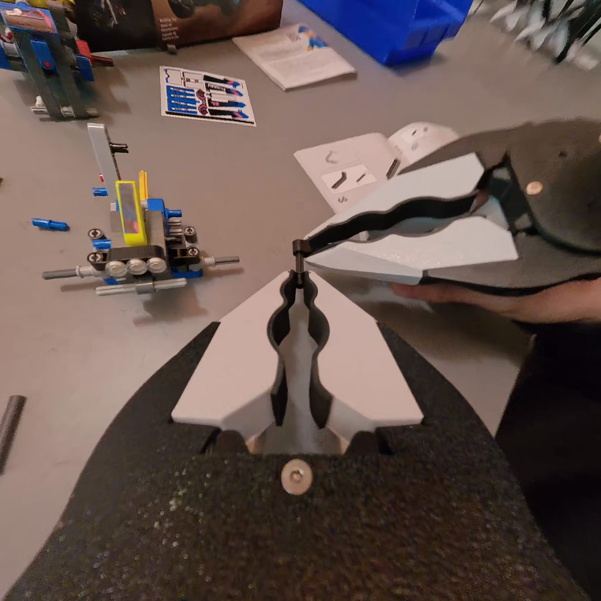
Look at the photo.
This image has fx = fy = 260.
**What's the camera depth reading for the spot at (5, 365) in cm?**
12.4 cm.

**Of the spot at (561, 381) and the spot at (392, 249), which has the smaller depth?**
The spot at (392, 249).

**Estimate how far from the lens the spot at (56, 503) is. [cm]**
10.9 cm.

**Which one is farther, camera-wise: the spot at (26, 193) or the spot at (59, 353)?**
The spot at (26, 193).

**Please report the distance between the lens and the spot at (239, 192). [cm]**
21.3 cm.

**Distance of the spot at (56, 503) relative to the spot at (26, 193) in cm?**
18.1 cm.

